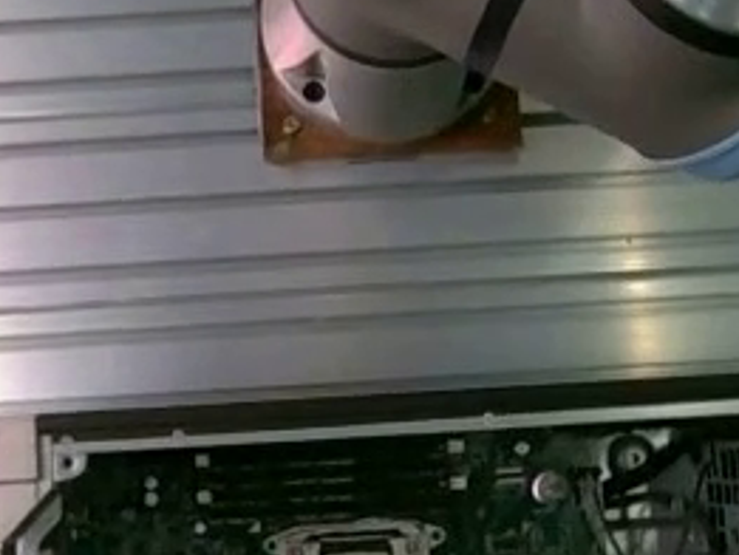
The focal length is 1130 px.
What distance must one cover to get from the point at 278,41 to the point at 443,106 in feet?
0.338

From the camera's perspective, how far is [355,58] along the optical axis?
0.600 meters

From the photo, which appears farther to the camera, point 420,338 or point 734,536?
point 420,338

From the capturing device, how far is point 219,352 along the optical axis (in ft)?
2.214

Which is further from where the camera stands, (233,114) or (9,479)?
(233,114)

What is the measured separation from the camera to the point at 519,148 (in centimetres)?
70.1

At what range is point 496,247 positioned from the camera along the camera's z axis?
0.694 meters

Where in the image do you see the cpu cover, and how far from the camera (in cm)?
(361, 539), 62.9 cm

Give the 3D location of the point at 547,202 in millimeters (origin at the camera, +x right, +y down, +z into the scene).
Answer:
(109, -46, 701)

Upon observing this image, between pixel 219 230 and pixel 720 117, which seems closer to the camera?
pixel 720 117

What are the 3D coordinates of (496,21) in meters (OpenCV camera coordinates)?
(0.055, -0.112, 0.502)

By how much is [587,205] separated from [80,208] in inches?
12.27

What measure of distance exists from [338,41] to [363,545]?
0.277 m

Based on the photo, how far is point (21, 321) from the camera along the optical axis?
672mm

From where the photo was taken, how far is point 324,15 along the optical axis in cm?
56.9

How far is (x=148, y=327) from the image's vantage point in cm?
67.5

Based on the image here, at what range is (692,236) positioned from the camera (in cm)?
70.3

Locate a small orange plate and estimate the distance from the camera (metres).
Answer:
[474, 131], 0.695 metres

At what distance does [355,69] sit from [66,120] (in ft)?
0.651
